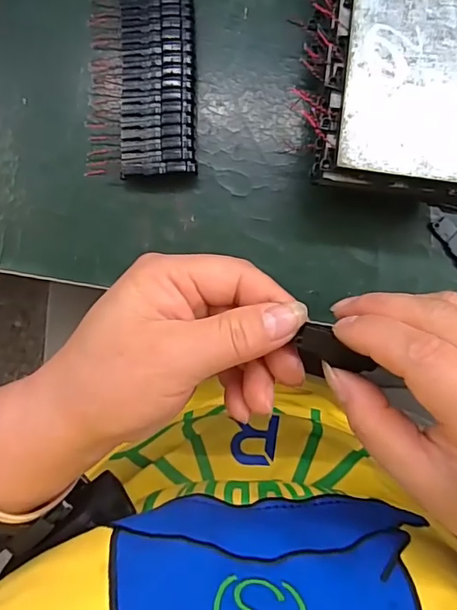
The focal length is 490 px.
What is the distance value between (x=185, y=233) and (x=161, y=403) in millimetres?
104

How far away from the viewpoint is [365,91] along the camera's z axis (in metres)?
0.203

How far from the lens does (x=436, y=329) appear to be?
0.592ft

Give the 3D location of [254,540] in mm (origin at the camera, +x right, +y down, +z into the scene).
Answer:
(12, 103, 229)

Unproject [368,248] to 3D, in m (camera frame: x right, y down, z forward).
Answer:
(0.078, -0.032, 0.265)

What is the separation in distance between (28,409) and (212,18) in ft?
0.722

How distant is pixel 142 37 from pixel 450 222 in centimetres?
19.4

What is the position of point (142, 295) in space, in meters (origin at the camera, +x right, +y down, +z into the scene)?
(-0.034, -0.005, 0.198)

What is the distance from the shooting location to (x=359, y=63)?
0.203 metres

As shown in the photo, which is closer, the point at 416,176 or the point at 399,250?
the point at 416,176

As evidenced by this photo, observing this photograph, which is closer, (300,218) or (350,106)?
(350,106)

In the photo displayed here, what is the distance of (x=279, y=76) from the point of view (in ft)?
0.857

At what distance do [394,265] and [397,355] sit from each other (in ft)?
0.337

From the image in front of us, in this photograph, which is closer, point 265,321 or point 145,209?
point 265,321

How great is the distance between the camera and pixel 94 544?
0.225m

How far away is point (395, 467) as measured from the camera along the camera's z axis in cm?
19.1

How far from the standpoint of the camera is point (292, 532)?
0.237 m

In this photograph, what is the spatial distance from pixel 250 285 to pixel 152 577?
0.403ft

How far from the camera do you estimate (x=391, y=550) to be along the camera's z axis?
0.232 metres

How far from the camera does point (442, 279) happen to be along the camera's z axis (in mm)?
265

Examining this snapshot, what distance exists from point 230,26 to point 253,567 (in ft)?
0.884
